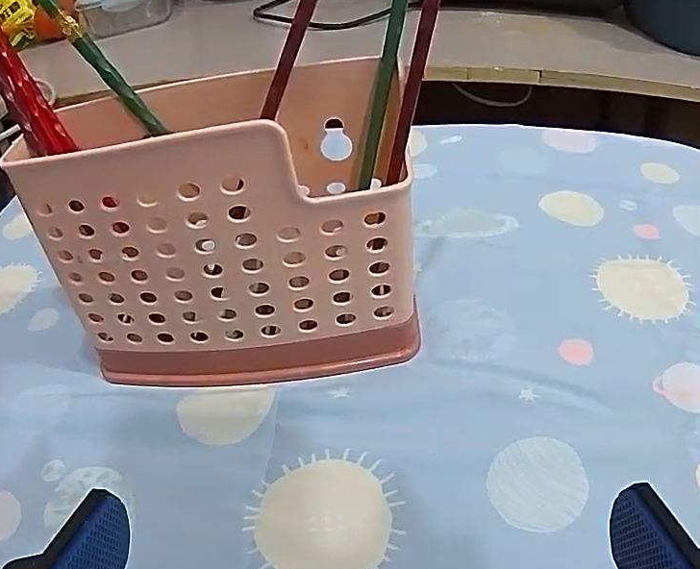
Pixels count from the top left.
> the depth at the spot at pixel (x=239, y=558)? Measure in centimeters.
24.0
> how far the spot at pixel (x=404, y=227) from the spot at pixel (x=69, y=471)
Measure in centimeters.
21.4
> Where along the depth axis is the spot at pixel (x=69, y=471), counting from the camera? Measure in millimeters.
281
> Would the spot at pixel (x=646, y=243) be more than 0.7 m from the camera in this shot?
No
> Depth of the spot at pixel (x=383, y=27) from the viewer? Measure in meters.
0.656
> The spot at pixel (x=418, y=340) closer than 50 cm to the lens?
Yes
